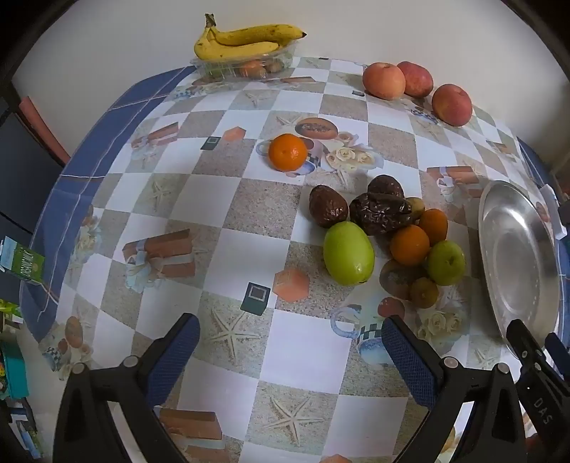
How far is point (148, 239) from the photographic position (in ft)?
0.662

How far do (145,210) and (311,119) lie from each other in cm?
23.7

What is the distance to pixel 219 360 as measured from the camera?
0.528 feet

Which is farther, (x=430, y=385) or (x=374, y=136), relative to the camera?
(x=374, y=136)

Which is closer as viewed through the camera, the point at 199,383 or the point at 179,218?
the point at 199,383

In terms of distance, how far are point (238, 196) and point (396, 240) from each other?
0.509 feet

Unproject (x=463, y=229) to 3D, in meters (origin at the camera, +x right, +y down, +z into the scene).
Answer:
(0.201, -0.024, 0.191)

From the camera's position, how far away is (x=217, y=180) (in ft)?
0.732

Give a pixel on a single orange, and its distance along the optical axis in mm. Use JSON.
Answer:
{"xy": [288, 152], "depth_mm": 195}

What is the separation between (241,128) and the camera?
24.9 cm

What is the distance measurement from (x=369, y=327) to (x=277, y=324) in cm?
7.6

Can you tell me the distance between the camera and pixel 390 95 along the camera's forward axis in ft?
0.837

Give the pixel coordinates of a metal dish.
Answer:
(518, 256)

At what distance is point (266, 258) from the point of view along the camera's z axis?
7.46 inches

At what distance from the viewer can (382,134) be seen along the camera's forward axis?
0.234 m

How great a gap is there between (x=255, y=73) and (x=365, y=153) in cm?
25.9

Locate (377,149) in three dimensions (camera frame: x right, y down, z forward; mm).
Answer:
(107, -122, 228)

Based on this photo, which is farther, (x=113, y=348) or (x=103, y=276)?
(x=103, y=276)

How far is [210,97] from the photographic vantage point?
0.287 m

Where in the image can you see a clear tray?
(246, 66)

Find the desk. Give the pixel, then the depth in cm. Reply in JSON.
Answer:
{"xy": [228, 214], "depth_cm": 20.7}
